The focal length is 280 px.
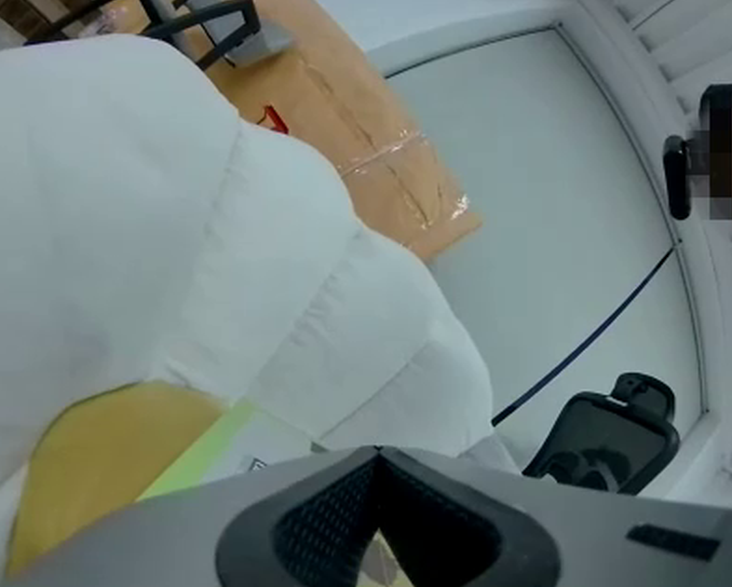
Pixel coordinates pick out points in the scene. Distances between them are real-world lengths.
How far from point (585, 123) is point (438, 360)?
186.5cm

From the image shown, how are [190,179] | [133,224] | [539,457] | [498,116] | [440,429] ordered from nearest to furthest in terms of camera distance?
[133,224]
[190,179]
[440,429]
[539,457]
[498,116]

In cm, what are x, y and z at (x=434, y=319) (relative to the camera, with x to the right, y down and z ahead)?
(11.9, 4.5, 47.3)

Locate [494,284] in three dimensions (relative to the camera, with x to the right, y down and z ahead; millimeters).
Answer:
(607, -50, 1250)

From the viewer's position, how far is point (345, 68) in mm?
915

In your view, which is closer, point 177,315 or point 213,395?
point 177,315

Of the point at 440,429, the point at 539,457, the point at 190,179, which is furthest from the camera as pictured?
the point at 539,457

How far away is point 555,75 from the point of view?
4.172 feet

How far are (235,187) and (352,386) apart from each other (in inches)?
11.21

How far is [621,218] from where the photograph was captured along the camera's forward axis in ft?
4.299

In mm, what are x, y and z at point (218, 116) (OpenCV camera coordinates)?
(-135, -164, 220)

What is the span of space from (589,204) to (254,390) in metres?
1.809

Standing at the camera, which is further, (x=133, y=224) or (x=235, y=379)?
(x=235, y=379)

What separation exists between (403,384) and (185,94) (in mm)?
429

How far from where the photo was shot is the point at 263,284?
0.293m

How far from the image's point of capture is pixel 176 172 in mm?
183

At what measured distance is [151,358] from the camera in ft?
0.692

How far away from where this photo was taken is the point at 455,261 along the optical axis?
1234mm

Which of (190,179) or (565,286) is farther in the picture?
(565,286)

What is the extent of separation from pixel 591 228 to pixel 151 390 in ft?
6.110

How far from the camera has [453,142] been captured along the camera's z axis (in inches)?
48.36

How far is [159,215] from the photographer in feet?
0.579

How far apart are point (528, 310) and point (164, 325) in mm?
1437
